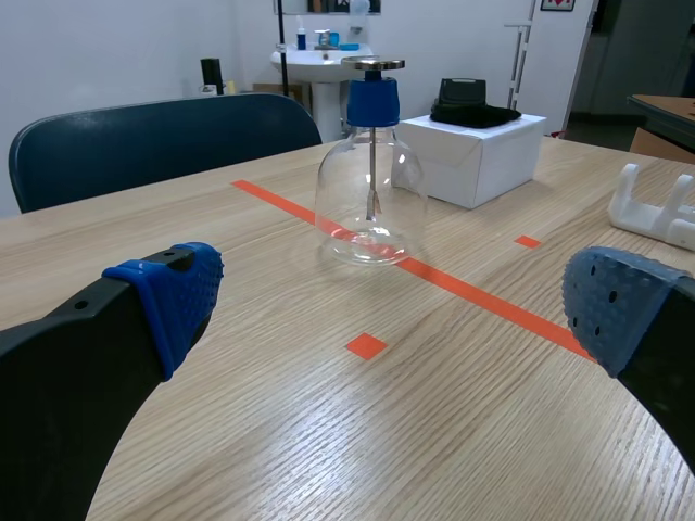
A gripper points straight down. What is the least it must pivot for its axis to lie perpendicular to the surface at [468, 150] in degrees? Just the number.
87

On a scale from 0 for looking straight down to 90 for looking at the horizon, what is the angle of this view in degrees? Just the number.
61

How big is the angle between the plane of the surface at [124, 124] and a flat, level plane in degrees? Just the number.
60

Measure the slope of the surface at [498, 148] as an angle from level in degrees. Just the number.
88

